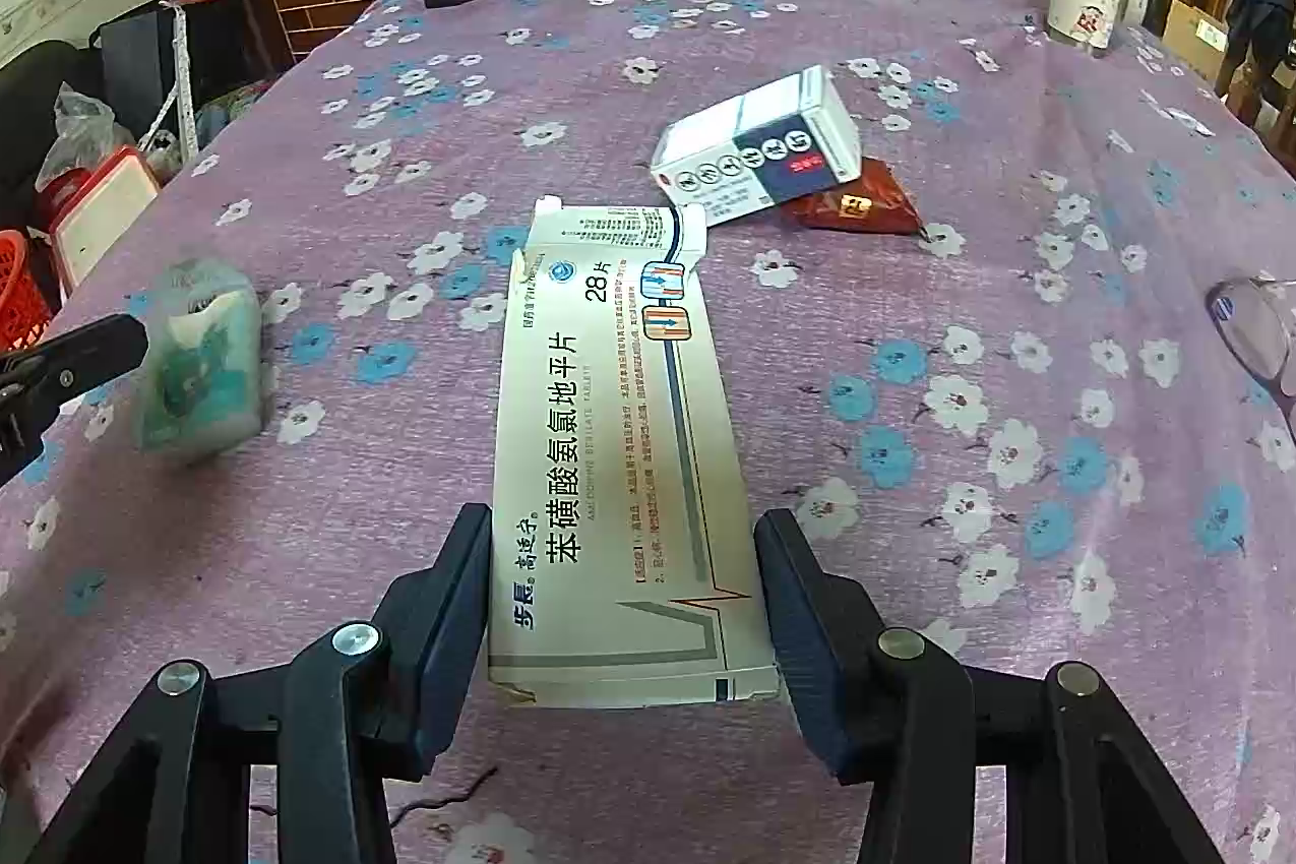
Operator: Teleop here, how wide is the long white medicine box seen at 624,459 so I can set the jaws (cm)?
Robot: about 5.0 centimetres
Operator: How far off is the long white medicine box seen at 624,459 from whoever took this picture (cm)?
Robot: about 12.5 centimetres
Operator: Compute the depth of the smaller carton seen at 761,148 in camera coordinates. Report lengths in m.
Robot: about 0.218 metres
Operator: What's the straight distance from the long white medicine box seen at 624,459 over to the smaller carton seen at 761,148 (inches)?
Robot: about 5.7 inches
